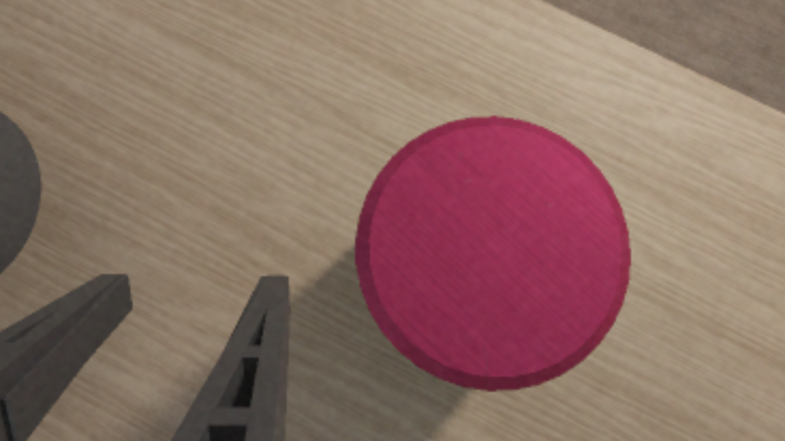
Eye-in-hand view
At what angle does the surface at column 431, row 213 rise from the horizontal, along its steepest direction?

About 0 deg.

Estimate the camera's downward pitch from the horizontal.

About 82 deg.

